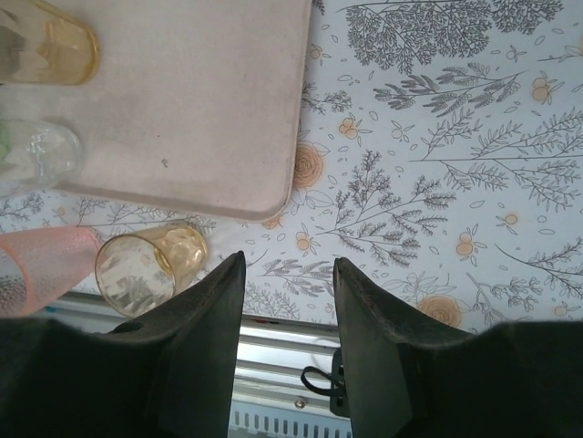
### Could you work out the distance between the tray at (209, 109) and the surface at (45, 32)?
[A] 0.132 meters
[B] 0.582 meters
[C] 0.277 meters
[A] 0.132 meters

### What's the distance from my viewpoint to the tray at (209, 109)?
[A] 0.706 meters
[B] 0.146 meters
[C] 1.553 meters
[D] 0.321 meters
[D] 0.321 meters

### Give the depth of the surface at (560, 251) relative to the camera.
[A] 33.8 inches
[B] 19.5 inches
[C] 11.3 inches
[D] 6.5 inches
[C] 11.3 inches

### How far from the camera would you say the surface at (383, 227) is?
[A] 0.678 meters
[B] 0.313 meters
[B] 0.313 meters

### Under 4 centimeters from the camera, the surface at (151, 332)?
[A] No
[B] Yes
[A] No

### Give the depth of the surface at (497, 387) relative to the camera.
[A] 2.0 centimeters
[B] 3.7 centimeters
[B] 3.7 centimeters

